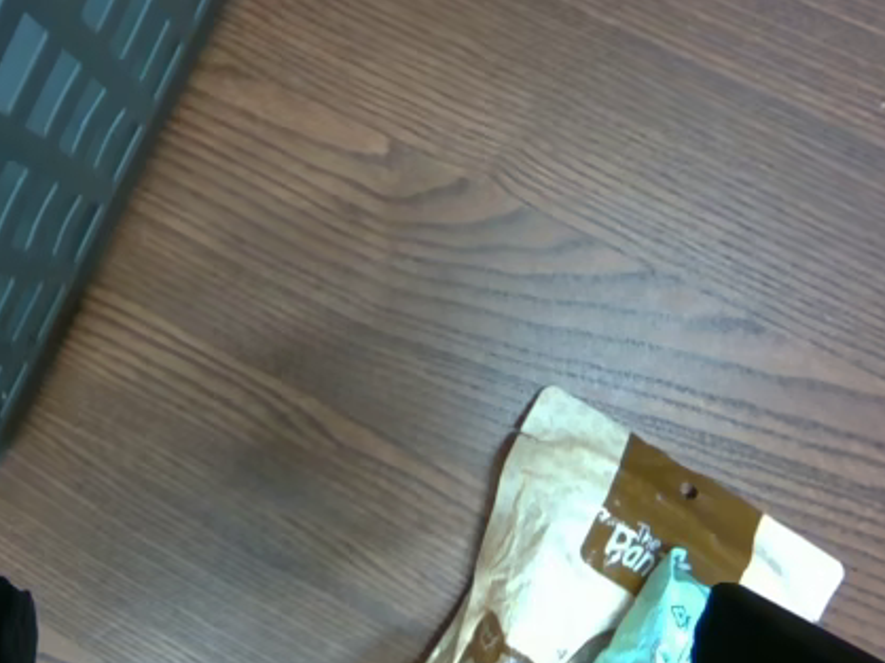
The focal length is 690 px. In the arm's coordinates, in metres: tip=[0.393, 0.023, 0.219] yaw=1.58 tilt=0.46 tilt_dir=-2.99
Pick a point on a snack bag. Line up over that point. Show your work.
Snack bag: at (600, 503)
Spot straight below the gripper: (383, 448)
Gap right in the image ≈ 0.092 m
Gap up in the image ≈ -0.019 m
Image right, in the arm's axes = (cos(yaw), sin(yaw)) = (cos(1.58), sin(1.58)) = (-0.009, 1.000)
Image up, in the arm's axes = (-sin(yaw), cos(yaw)) = (-1.000, -0.009)
Move = gap right × image right + gap up × image up = 0.092 × (-0.009, 1.000) + (-0.019) × (-1.000, -0.009) = (0.018, 0.092) m
Target = tip + move = (0.393, 0.023) + (0.018, 0.092) = (0.411, 0.115) m
Distance to move = √(0.018² + 0.092²) = 0.094 m
Lined up already (within 0.02 m)? 0.094 ≥ 0.02, so no
